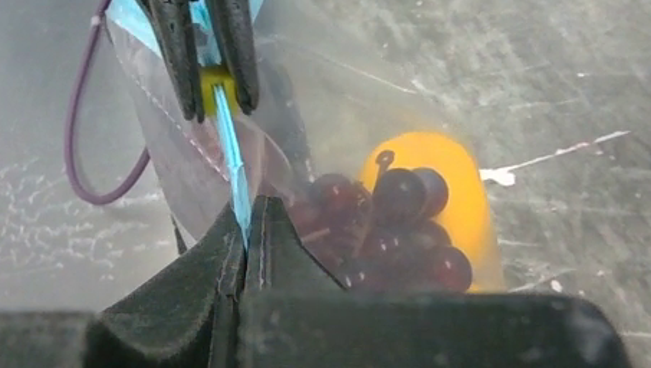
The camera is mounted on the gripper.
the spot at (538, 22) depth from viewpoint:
0.472m
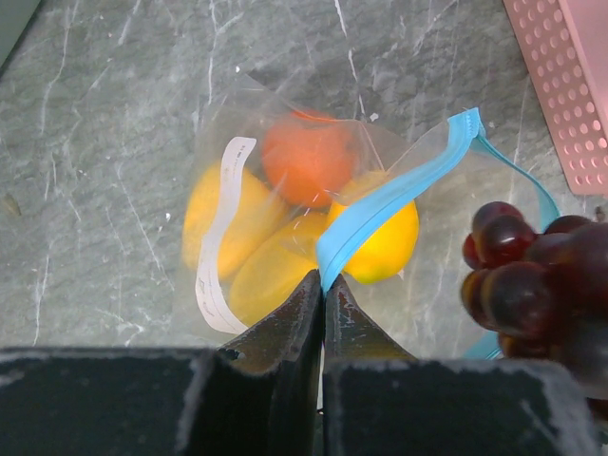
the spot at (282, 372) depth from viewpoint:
0.063m
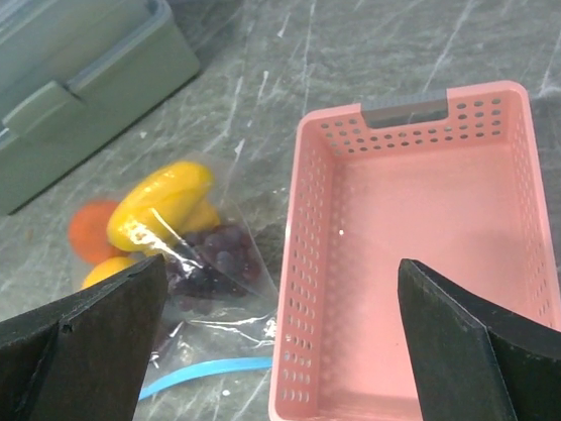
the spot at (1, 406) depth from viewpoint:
0.069m
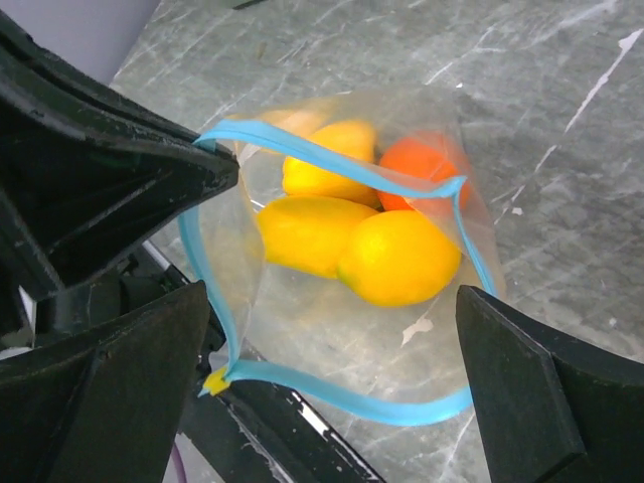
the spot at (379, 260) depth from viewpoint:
0.287m
